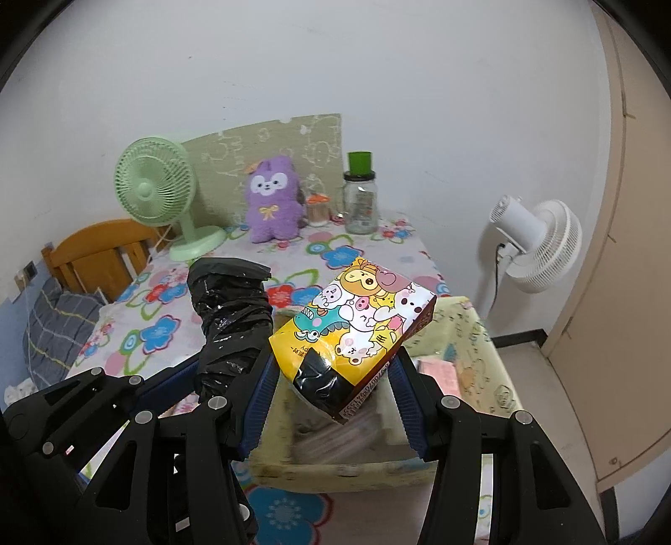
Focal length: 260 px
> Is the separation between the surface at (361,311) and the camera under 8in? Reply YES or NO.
YES.
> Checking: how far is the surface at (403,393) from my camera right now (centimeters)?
9.1cm.
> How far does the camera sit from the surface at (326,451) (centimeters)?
19.3cm.
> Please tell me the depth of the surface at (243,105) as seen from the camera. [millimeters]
511mm.
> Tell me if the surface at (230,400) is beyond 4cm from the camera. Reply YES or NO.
YES.
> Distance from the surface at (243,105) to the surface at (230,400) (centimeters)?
69.4cm.
